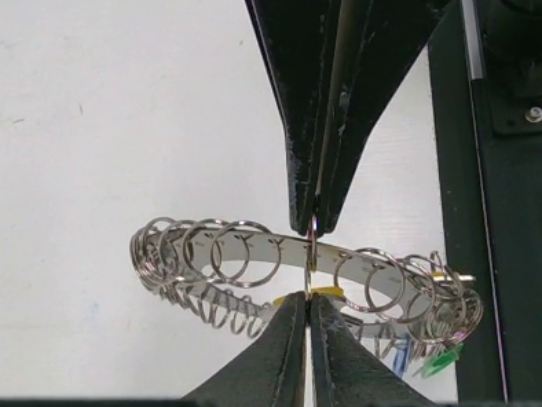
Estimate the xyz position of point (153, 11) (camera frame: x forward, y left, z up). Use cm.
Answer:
(60.2, 12.4, 20.4)

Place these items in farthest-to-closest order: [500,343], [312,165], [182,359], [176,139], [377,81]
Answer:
1. [176,139]
2. [182,359]
3. [500,343]
4. [312,165]
5. [377,81]

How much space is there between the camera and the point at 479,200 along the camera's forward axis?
448 millimetres

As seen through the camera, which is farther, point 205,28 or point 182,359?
point 205,28

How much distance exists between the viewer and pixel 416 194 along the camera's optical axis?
0.456m

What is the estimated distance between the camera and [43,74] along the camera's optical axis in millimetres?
599

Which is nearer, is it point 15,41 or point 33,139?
point 33,139

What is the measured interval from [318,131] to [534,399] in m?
0.338

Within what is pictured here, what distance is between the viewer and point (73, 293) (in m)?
0.487

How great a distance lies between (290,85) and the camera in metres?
0.124

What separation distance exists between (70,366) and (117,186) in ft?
0.549

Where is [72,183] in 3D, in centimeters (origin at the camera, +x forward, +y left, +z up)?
(53.4, 18.9, 1.8)

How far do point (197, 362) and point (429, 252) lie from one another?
0.689 feet

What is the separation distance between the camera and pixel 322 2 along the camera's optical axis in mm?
108

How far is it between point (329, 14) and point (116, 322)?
1.341ft

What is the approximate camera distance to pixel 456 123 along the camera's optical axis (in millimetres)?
480

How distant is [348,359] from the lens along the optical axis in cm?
9.4

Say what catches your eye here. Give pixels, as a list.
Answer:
- ring (383,279)
- green tag (445,360)
- flat grey disc (273,266)
- blue tag (403,351)
